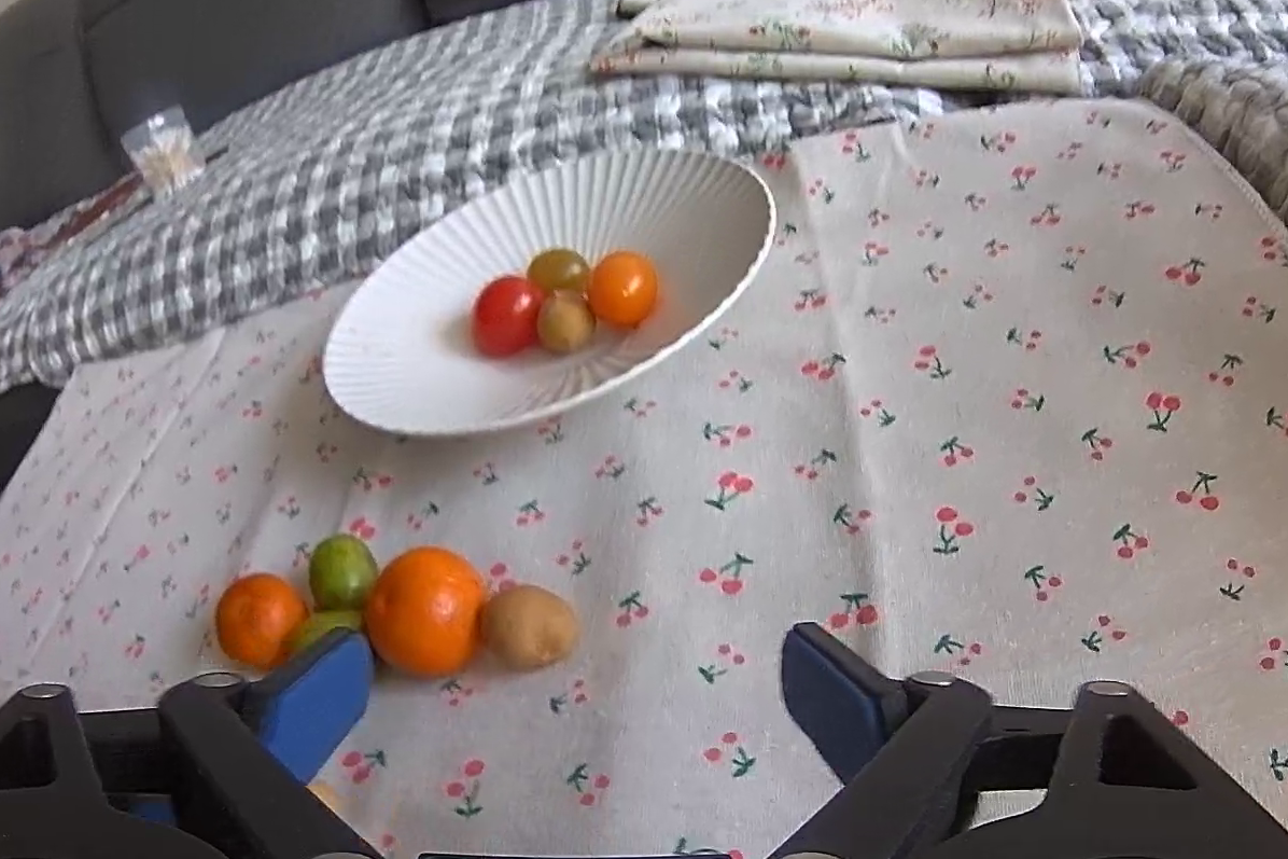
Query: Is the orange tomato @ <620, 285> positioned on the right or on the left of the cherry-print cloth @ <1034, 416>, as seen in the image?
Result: left
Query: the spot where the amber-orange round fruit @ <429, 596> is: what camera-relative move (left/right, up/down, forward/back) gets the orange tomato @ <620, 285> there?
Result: left: 64mm, down: 114mm, back: 92mm
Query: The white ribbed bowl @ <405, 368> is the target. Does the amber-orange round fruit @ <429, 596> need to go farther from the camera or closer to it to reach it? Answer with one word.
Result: farther
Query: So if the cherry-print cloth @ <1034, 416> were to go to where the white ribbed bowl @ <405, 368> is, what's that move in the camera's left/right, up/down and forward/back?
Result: left: 234mm, up: 26mm, forward: 125mm
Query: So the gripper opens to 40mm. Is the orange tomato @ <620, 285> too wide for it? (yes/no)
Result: no
